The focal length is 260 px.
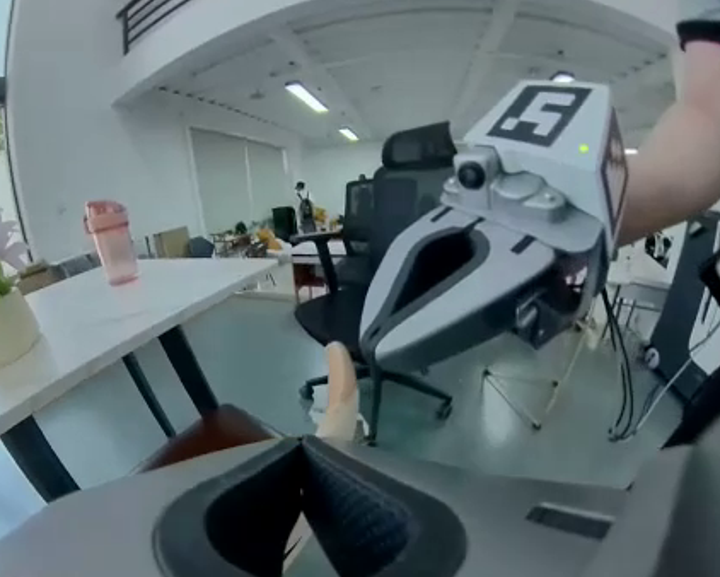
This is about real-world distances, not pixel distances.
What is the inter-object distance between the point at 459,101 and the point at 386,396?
4.891 meters

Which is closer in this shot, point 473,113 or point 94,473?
point 94,473

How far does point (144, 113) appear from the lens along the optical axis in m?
2.195

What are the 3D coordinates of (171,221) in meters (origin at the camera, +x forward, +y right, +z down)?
(2.871, -2.506, -1.003)

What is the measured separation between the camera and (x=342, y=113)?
450.6 centimetres

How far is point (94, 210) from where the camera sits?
33.5cm

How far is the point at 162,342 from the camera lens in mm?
417

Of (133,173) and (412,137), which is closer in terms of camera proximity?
(412,137)

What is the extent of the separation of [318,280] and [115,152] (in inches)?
110.05

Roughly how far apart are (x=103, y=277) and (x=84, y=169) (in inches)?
105.55

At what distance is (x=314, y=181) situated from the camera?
580.9cm

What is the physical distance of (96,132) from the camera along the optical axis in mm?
1646

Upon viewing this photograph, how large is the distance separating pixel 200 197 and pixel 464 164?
171.11 inches

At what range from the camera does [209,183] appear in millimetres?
3580

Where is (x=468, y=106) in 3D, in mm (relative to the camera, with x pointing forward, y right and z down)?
(4141, 2038, -3195)

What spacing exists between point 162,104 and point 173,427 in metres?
3.967

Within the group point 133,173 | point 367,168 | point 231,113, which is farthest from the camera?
point 367,168

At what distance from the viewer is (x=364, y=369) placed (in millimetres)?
1175

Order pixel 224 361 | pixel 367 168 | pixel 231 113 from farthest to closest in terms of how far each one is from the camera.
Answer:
pixel 367 168 > pixel 231 113 > pixel 224 361

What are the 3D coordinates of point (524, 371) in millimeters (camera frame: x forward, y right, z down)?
(1395, 976, 450)

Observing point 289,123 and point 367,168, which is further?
point 367,168

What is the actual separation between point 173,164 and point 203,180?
67.0cm

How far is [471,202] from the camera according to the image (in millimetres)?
155
